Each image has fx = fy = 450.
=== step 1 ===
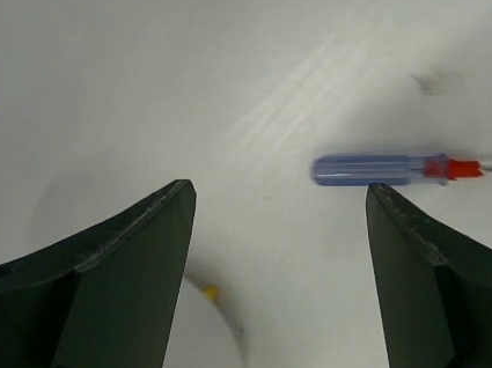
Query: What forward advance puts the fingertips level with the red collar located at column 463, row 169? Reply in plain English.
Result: Along the gripper's pointing direction, the red collar located at column 463, row 169 lies ahead of the fingertips by 1.9 inches.
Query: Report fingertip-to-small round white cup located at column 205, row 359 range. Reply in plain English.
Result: The small round white cup located at column 205, row 359 sits 6.0 inches from the gripper's fingertips.
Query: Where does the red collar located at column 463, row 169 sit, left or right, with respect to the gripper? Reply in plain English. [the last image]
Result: Relative to the gripper, the red collar located at column 463, row 169 is on the right.
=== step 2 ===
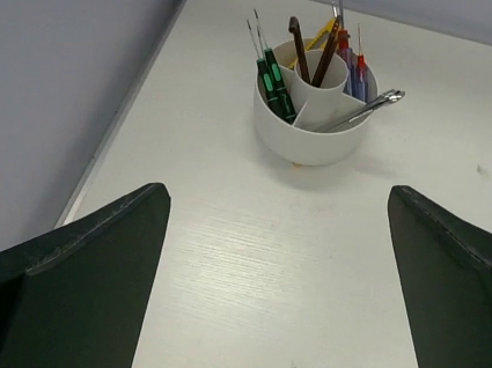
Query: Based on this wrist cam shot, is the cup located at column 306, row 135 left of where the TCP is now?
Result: No.
